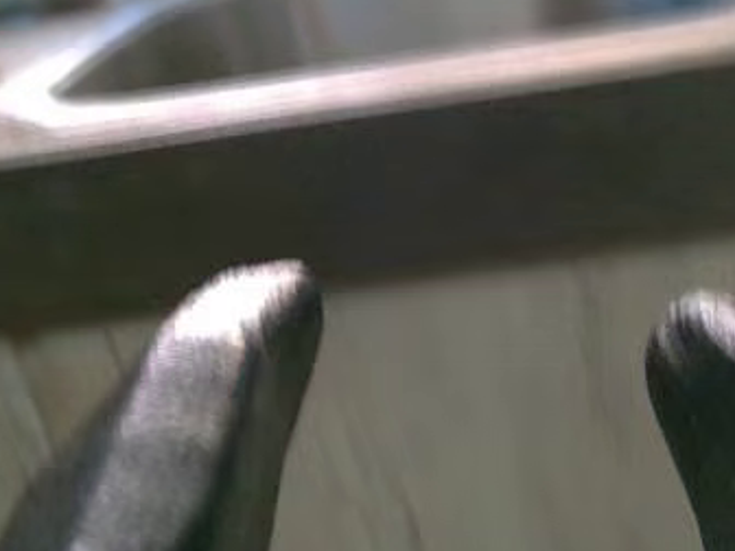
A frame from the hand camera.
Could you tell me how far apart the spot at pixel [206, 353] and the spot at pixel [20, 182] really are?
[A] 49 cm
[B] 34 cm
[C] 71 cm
B

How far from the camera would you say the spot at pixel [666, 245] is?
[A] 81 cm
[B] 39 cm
B

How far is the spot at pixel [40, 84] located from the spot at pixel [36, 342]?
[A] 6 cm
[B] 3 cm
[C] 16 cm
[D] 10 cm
C

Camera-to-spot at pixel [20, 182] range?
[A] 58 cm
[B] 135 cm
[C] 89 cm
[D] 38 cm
D

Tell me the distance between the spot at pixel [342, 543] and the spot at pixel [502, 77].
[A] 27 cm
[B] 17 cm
A

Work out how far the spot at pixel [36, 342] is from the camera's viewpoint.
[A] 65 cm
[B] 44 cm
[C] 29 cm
B

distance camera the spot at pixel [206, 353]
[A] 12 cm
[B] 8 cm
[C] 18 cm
B

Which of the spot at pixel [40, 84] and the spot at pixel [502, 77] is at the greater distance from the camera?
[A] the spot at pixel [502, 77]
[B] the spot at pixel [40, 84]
B

